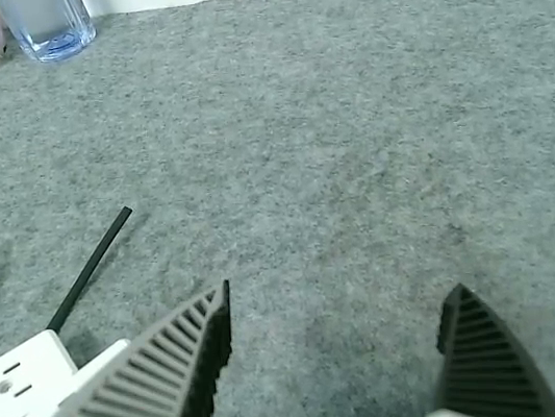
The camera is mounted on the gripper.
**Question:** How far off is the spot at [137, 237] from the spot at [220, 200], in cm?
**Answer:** Around 4.9 cm

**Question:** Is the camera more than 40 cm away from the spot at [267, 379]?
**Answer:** No

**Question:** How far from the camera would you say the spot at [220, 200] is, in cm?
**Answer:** Around 26.5 cm

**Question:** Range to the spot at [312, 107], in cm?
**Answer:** Around 30.6 cm

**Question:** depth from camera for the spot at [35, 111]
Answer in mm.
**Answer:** Around 346 mm

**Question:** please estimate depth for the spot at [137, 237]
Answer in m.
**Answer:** Around 0.256 m

